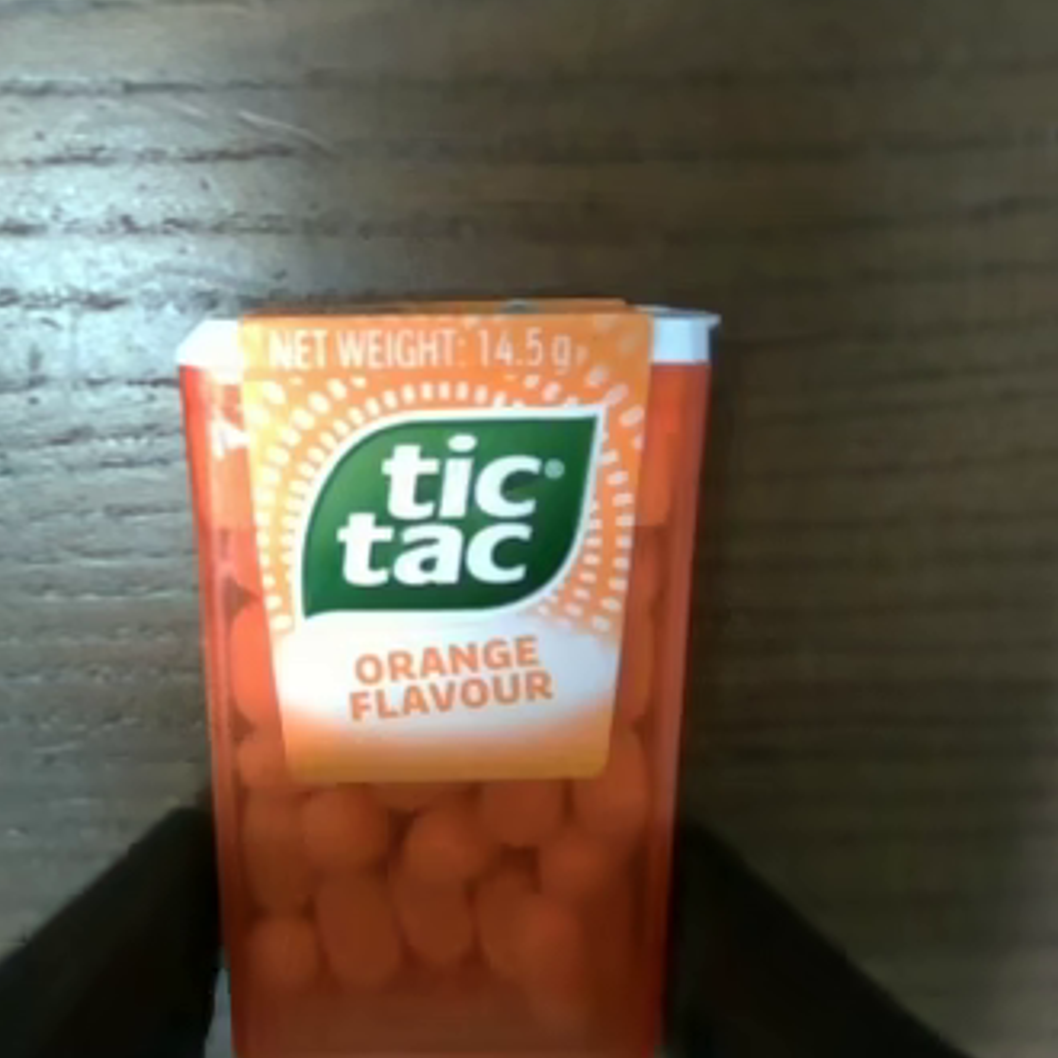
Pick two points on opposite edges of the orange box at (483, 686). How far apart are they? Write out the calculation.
True span ~ 3.5 cm
Edge pixels: (209, 686), (681, 686)
Span in the image = 681 - 209 = 472 px
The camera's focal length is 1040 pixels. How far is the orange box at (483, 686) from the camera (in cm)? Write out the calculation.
Distance = focal length * true span / span in the image = 1040 * 3.5 / 472 = 7.7 cm
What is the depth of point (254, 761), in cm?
7.7
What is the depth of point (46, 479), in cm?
8.7
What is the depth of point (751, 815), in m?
0.095
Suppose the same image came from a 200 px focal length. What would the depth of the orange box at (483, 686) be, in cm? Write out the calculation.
Distance = focal length * true span / span in the image = 200 * 3.5 / 472 = 1.5 cm
